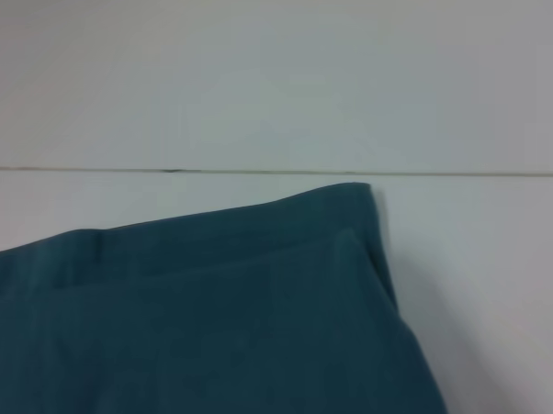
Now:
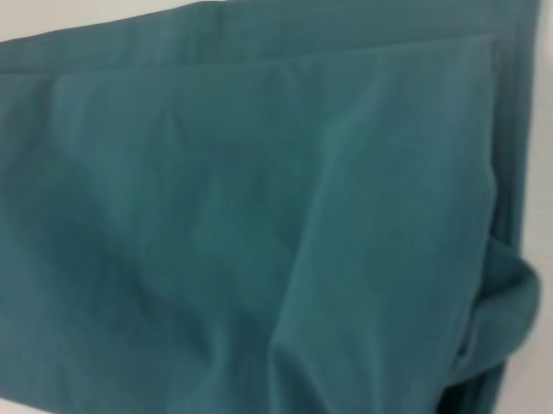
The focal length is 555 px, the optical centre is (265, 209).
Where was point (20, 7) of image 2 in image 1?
out of view
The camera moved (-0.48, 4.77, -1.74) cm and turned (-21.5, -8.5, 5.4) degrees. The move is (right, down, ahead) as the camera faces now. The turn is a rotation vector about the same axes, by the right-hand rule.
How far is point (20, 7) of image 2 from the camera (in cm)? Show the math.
In image 1: out of view, so can't triangulate
Depth ≈ 39.6 cm
